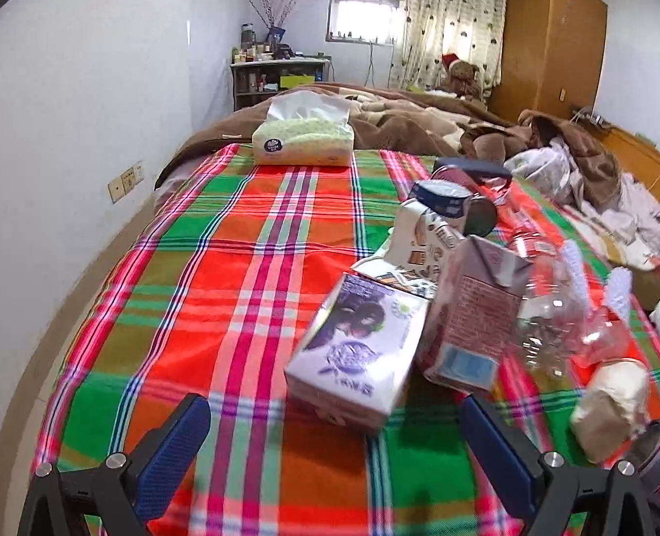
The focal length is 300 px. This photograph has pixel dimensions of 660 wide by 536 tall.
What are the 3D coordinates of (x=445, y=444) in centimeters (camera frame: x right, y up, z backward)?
(6.0, -8.9, -12.7)

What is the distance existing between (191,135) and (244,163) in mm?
1464

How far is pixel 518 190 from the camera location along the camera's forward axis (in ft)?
1.399

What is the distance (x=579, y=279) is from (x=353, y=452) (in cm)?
23.7

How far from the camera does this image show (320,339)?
13.6cm

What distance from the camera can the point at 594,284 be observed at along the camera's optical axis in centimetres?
24.7

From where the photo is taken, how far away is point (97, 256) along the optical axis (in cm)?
91.2

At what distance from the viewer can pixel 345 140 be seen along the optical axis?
0.382 metres

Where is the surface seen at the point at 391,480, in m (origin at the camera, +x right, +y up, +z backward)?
(0.029, -0.098, -0.113)

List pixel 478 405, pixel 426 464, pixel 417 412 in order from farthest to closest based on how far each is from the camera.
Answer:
pixel 417 412 > pixel 426 464 > pixel 478 405

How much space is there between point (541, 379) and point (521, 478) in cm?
14.0

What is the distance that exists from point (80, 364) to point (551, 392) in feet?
1.047

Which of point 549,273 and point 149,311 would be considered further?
point 149,311

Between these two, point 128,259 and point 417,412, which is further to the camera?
point 128,259

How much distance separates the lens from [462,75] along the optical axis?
6.609 ft

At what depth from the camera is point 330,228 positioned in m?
0.277

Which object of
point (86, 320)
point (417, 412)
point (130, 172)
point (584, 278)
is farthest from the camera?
point (130, 172)

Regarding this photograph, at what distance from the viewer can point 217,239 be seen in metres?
0.254

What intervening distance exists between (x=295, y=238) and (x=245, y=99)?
7.705 ft

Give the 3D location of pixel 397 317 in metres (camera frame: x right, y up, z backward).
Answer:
(0.034, -0.024, -0.145)

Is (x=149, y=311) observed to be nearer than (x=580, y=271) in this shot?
Yes

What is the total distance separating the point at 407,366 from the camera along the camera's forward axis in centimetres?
12.5

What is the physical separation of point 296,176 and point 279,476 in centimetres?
33.5
